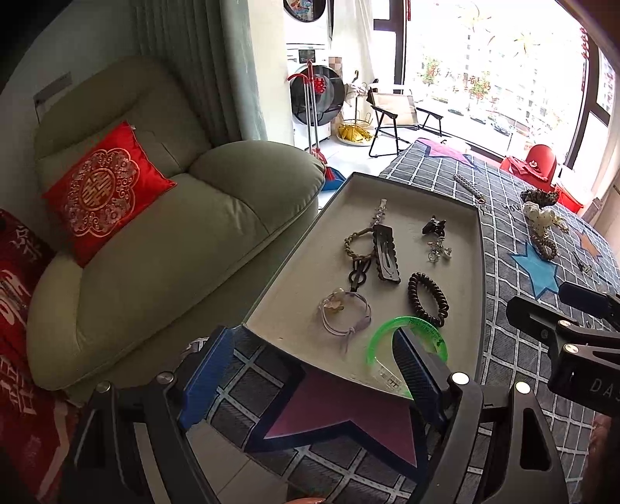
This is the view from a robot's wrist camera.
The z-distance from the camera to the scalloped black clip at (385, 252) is 271 millimetres.
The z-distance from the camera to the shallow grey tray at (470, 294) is 236 millimetres.
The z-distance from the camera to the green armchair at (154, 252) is 446 millimetres.
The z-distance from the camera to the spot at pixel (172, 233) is 473 millimetres.
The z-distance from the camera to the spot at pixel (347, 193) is 349 millimetres.
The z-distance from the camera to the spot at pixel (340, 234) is 306 millimetres.
